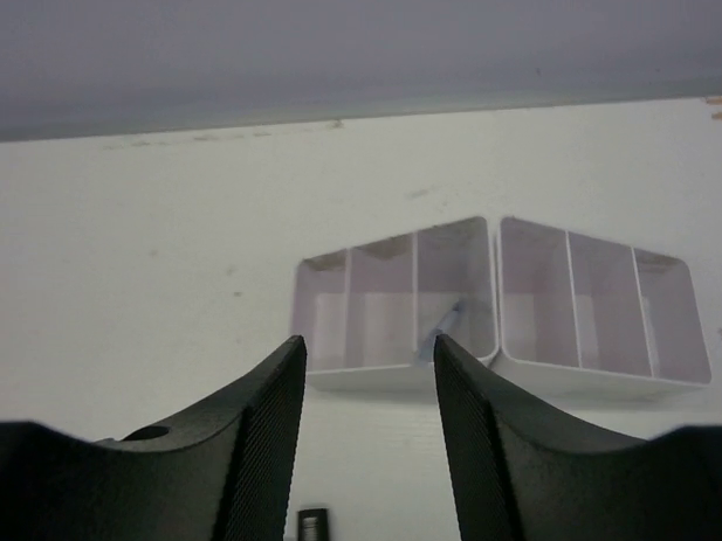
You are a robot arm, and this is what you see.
Q: depth of the spot at pixel 234,30
A: 18.3 inches.
Q: Looking at this photo, what's the depth of the spot at pixel 499,386?
A: 4.0 inches.
Q: Would you say the spot at pixel 253,236 is behind the spot at pixel 322,281, depth-wise, from the camera's view? Reply YES or NO.
A: YES.
Q: Give me the depth of the spot at pixel 658,125.
A: 18.1 inches.
